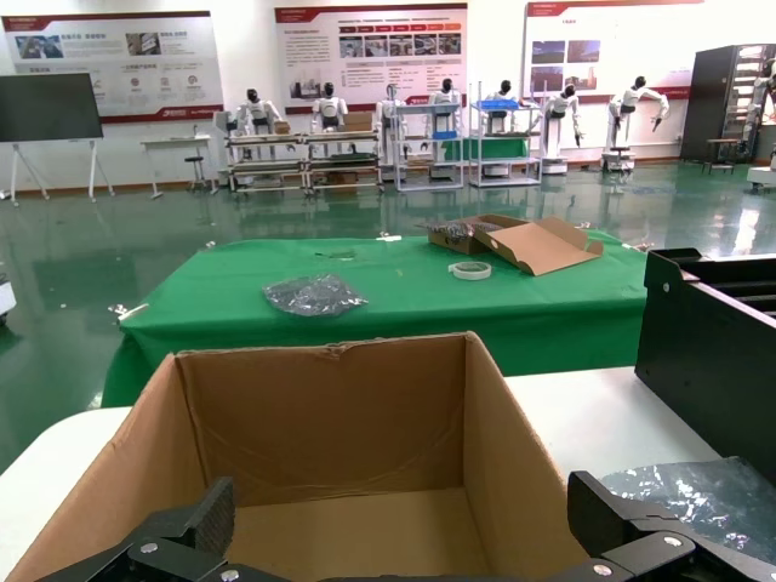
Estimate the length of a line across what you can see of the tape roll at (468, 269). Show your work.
True span ~ 9.3 cm
Edges: (449, 270), (491, 270)
Span in pixels = 491 - 449 = 42 px
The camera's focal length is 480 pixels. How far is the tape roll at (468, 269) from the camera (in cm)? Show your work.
Depth = focal length * true span / span in pixels = 480 * 9.3 / 42 = 106.3 cm
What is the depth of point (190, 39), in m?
6.28
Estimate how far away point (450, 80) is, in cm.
653.1
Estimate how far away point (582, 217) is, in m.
4.60
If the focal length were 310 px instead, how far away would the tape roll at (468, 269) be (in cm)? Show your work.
Depth = focal length * true span / span in pixels = 310 * 9.3 / 42 = 68.6 cm
